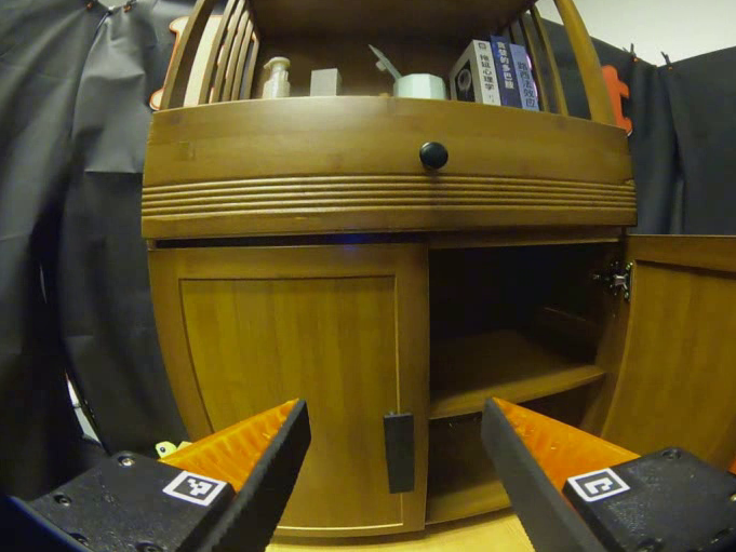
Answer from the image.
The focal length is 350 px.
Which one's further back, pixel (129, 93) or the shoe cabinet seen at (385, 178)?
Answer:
That's pixel (129, 93).
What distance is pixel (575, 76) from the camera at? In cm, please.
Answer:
It's 66.1 cm away.
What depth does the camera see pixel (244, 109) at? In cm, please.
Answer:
26.5 cm.
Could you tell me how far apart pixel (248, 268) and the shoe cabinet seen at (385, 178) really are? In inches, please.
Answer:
About 6.0 in apart.
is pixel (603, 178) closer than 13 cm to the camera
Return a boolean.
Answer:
false
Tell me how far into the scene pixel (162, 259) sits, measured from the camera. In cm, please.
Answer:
I'd say 28.8 cm.
